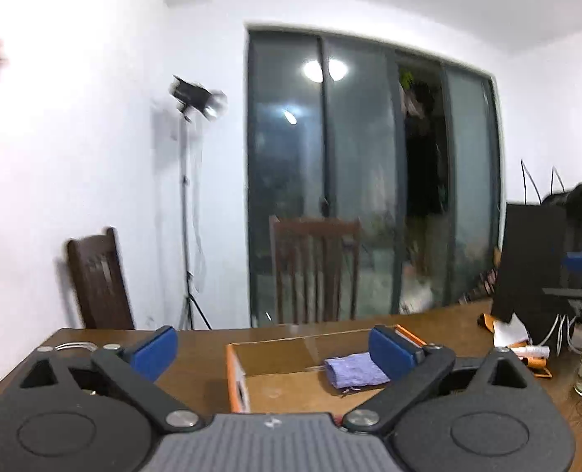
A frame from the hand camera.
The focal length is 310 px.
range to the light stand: 1.7 meters
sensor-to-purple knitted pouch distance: 0.5 meters
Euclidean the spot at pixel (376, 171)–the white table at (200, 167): no white table in this image
